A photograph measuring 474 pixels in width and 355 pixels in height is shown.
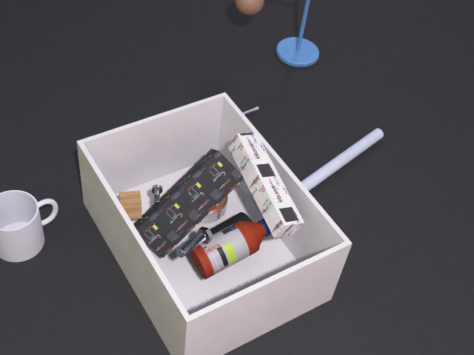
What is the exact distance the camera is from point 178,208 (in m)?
1.166

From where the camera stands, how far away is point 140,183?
4.397 feet

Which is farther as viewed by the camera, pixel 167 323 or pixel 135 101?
pixel 135 101

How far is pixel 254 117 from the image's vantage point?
4.943 feet

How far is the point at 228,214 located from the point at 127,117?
336 millimetres

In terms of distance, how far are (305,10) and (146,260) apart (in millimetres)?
797

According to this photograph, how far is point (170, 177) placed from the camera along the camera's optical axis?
136.4 centimetres

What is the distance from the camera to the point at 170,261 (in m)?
1.229

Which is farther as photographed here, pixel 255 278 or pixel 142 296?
pixel 255 278

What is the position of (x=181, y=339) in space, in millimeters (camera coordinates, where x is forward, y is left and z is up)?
(1019, 83, -243)

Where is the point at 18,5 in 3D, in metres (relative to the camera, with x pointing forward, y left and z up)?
(1.697, 0.545, 0.430)

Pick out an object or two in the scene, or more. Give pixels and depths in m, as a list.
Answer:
- bottle [229, 247]: 1.126 m
- mug [17, 216]: 1.241 m

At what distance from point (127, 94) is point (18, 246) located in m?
0.482

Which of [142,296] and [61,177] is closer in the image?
[142,296]

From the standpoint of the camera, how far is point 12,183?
1.318 meters

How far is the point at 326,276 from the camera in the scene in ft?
3.697

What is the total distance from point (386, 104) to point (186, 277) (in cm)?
67.0

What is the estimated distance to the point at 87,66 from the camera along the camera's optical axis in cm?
156.9
